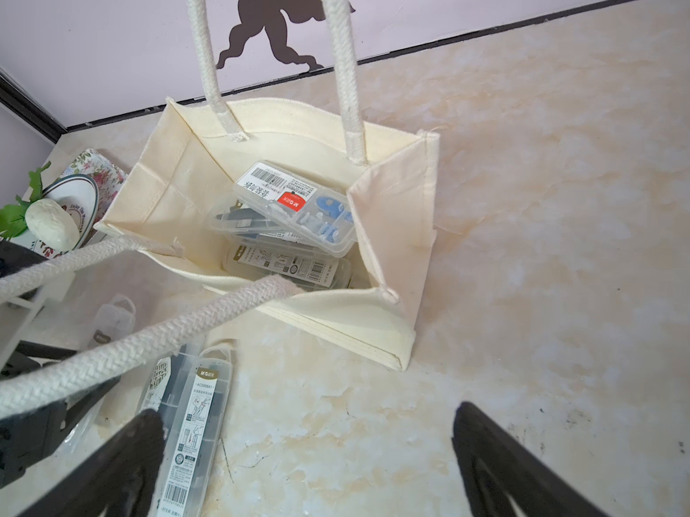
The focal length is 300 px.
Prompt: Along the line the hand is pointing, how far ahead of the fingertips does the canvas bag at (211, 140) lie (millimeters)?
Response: About 227 millimeters along the axis.

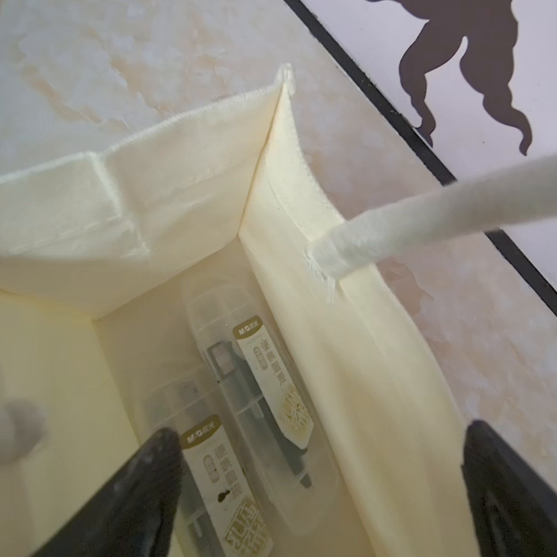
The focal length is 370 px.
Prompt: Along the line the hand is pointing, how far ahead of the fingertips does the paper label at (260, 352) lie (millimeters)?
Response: About 107 millimeters along the axis.

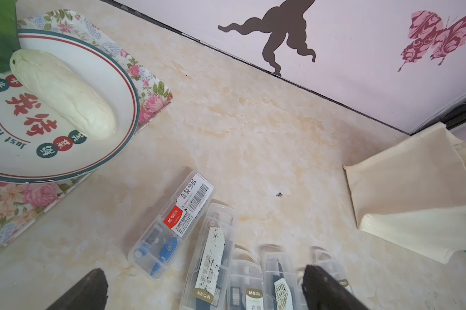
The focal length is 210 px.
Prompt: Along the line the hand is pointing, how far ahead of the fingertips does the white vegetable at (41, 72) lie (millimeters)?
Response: About 165 millimeters along the axis.

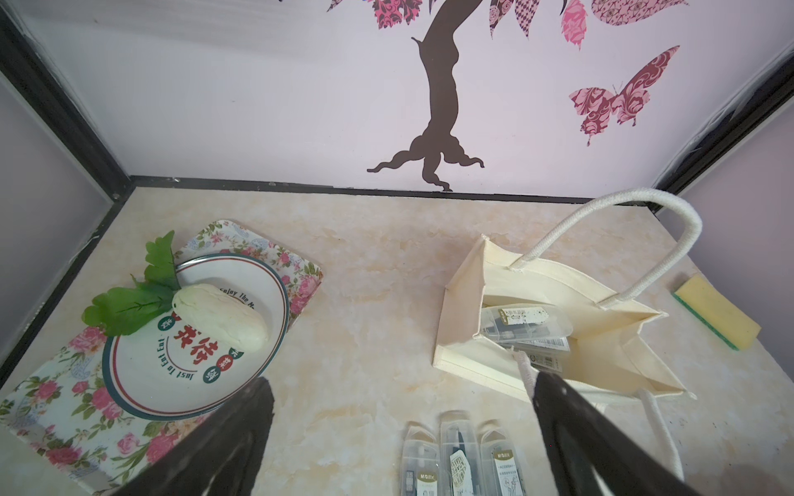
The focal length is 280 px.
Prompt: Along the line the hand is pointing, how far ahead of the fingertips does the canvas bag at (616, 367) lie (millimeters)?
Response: About 165 millimeters along the axis.

